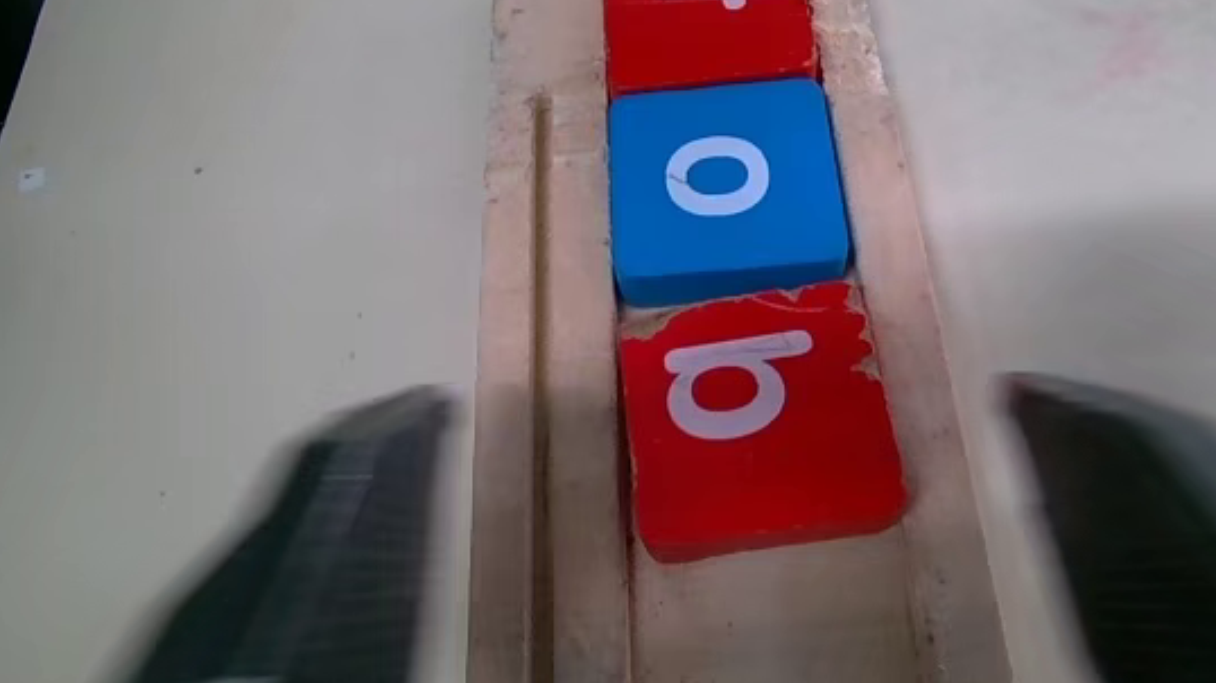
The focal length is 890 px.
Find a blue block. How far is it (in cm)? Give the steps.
Location: (724, 173)
Opposite edges: (611, 204), (836, 179)
Span in pixels = sqrt((836 - 611)^2 + (204 - 179)^2) = 226 px
True span ≈ 3.2 cm
Depth = focal length * true span / span in pixels = 890 * 3.2 / 226 = 12.6 cm
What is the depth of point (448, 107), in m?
0.15
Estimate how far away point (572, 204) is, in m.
0.13
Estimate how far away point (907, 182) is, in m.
0.13
